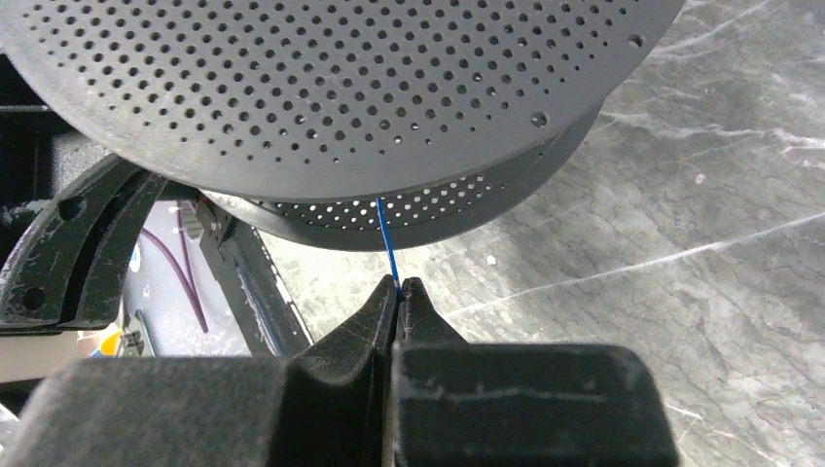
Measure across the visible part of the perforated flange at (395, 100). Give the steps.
Actual span ≈ 12.8 cm
Edge pixels: (45, 100), (600, 100)
Span in pixels = 600 − 45 = 555 px
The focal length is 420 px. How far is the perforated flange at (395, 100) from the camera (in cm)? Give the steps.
Distance from the camera = focal length × actual span / span in pixels = 420 × 12.8 / 555 = 9.7 cm
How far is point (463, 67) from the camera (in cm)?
9.7
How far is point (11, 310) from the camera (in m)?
0.135
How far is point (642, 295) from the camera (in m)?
0.233
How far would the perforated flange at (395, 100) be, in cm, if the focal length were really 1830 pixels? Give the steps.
Distance from the camera = focal length × actual span / span in pixels = 1830 × 12.8 / 555 = 42.2 cm
